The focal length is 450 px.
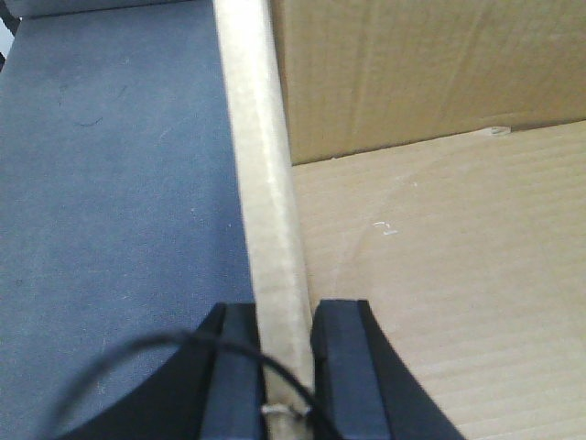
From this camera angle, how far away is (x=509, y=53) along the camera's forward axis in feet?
0.90

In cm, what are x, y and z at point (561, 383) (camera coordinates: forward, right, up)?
(25.5, 15.8, -10.4)

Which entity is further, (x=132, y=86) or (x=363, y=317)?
(x=132, y=86)

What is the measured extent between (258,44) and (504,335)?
0.25m

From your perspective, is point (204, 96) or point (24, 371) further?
point (204, 96)

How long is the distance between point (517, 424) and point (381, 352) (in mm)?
214

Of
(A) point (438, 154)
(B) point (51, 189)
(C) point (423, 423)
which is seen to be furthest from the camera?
(B) point (51, 189)

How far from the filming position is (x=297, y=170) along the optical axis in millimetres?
342

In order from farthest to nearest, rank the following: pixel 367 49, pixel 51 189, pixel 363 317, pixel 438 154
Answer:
pixel 51 189, pixel 438 154, pixel 367 49, pixel 363 317

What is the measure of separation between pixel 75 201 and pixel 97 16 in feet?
1.12

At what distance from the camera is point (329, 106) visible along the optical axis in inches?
11.24

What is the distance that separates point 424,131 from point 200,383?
0.29m

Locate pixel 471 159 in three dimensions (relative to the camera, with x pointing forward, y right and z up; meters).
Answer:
(0.332, 0.139, 0.029)

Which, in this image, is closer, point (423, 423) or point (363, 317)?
point (423, 423)

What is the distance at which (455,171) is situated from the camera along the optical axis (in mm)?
328

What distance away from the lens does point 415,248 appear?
301 mm

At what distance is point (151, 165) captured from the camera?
53.9 centimetres

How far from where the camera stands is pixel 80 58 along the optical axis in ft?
2.12

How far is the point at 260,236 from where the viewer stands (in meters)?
0.10

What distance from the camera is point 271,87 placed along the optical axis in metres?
0.11

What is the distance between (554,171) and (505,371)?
0.490 feet

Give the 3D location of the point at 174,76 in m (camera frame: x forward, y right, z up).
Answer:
(0.617, -0.146, 0.167)

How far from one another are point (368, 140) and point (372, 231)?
0.217 ft
